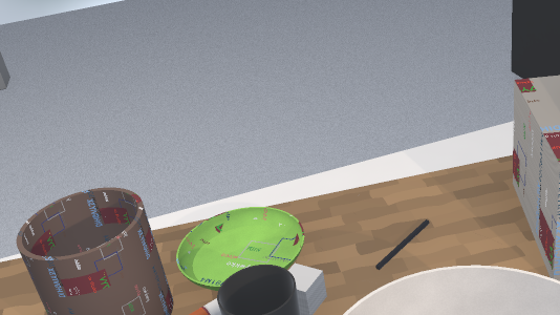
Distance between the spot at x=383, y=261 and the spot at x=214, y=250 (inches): 5.1 in
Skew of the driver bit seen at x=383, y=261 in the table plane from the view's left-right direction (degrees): 46 deg
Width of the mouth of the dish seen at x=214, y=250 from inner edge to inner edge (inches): 3.6 in
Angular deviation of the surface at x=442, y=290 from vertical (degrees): 2 deg
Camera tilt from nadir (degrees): 61 deg
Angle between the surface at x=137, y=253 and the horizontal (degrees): 90 deg
